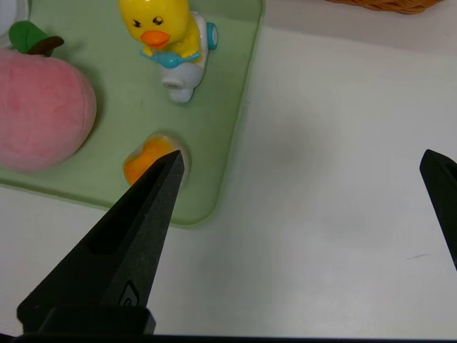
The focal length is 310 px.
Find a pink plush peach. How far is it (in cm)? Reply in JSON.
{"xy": [31, 98], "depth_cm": 25.2}
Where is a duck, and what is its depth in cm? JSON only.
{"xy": [160, 23], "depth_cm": 23.1}
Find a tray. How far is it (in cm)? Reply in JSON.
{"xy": [84, 181], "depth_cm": 32.1}
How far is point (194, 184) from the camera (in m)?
0.316
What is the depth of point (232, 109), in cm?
32.5
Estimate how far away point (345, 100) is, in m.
0.324
